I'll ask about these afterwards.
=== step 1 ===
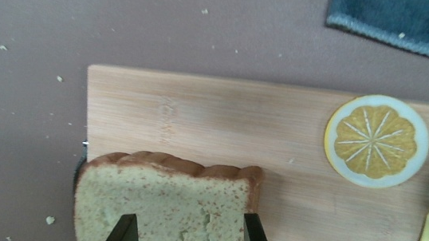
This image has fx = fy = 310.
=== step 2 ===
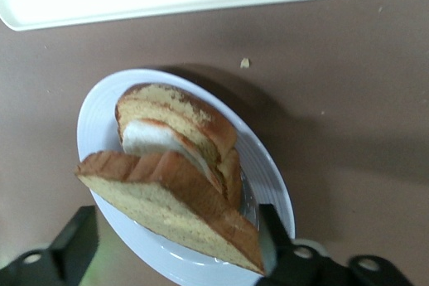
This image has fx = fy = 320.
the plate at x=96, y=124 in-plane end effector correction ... Left: 3.2 in, up: 0.7 in
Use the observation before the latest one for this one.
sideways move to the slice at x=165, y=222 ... Left: 0.9 in
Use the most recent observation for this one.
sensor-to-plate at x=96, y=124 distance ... 11.6 in
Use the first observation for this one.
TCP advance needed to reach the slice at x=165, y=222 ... 2.3 in
